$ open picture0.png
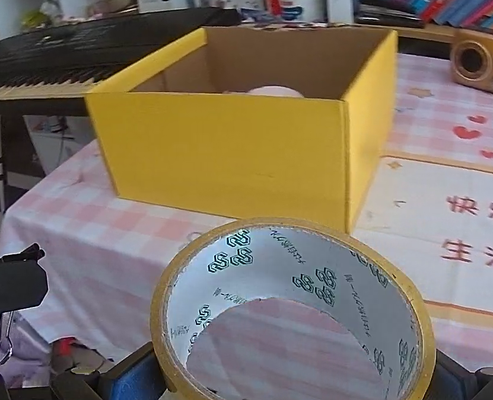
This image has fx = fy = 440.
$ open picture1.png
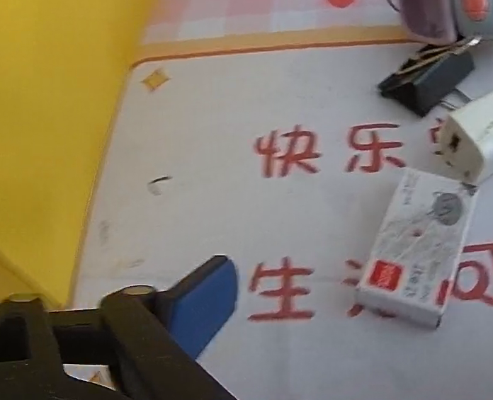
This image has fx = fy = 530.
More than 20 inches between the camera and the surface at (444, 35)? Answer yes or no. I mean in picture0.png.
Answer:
yes
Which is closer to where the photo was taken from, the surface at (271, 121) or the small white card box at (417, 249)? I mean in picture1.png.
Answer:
It's the small white card box at (417, 249).
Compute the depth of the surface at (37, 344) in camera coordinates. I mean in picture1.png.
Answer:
The surface at (37, 344) sits about 3.3 inches away.
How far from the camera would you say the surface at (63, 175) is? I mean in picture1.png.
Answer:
The depth is 8.2 inches.
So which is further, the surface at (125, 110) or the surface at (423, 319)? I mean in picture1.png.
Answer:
The surface at (125, 110) is deeper.
